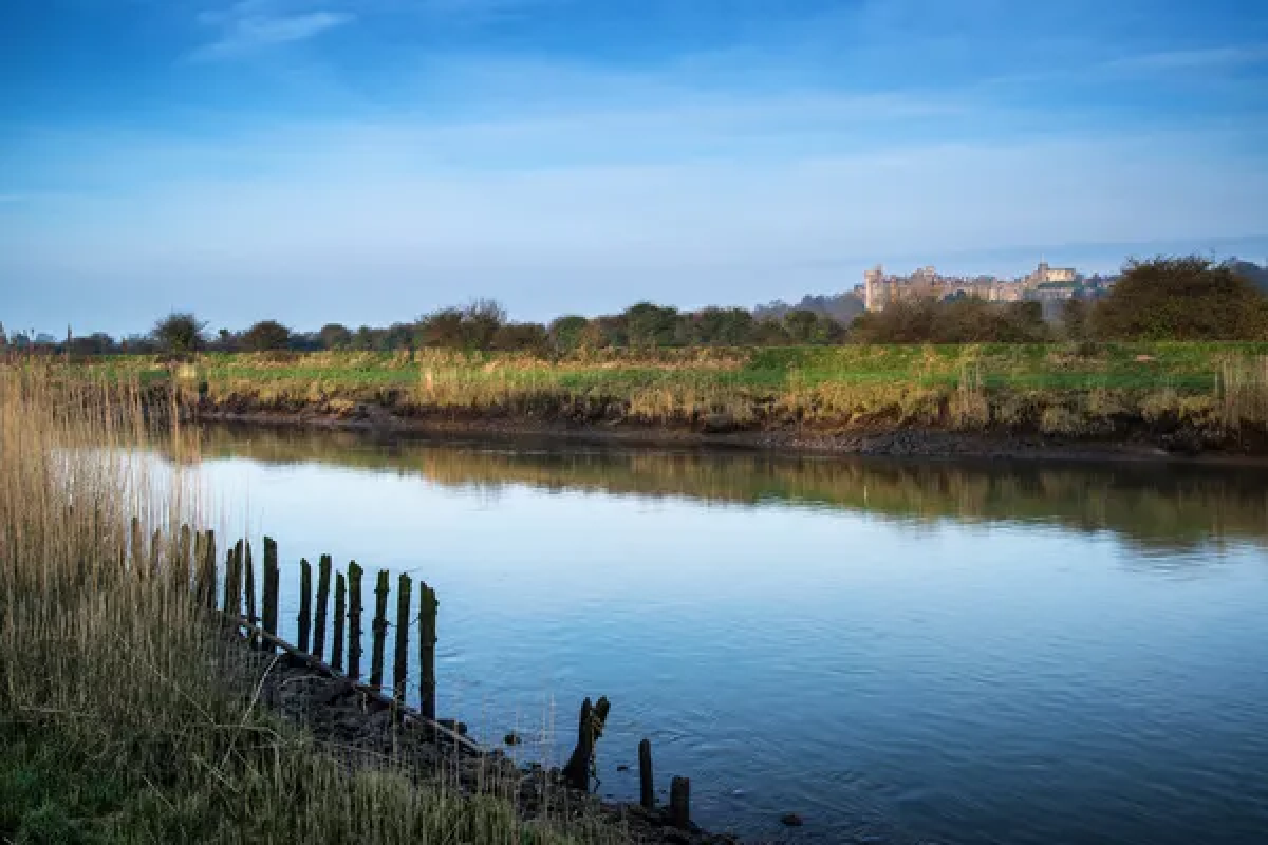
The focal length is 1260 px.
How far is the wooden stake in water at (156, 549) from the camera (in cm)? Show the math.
Edges: (156, 528), (154, 574)
Physical size ≈ 36.6 cm
Size in the image = √((156 - 154)² + (574 - 528)²) = 46 px
Depth = focal length · physical size / size in the image = 1260 · 36.6 / 46 = 1002.5 cm
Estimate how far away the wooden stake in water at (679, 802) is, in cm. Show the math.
Edges: (680, 775), (680, 828)
Physical size ≈ 30.2 cm
Size in the image = 828 - 775 = 53 px
Depth = focal length · physical size / size in the image = 1260 · 30.2 / 53 = 718.0 cm
